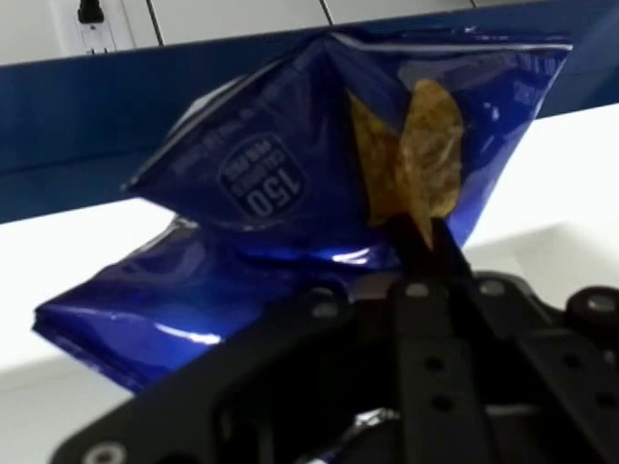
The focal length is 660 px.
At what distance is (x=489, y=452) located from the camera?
80 mm

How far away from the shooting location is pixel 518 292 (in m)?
0.128

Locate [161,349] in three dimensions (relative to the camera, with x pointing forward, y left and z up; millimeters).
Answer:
(144, 32, -25)

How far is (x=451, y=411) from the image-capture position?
0.090 metres

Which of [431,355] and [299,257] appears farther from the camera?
[299,257]

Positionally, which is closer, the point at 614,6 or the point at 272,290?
the point at 272,290

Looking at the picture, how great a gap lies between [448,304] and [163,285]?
62 millimetres

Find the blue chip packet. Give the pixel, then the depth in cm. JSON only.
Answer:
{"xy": [272, 177], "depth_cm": 14.5}

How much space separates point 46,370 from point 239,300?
0.388 meters

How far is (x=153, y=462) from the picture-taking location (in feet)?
0.287

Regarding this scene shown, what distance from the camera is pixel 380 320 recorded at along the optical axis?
12.7 centimetres

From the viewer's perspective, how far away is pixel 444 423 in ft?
0.285

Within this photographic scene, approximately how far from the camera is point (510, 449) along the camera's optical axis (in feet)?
0.301

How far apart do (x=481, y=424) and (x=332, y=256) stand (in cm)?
7.1

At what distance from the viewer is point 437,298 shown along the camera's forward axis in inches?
4.98

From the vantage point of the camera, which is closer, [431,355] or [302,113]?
[431,355]

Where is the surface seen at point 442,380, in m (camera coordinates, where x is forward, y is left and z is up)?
(0.096, -0.019, -0.021)

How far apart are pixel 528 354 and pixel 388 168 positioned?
0.191 ft
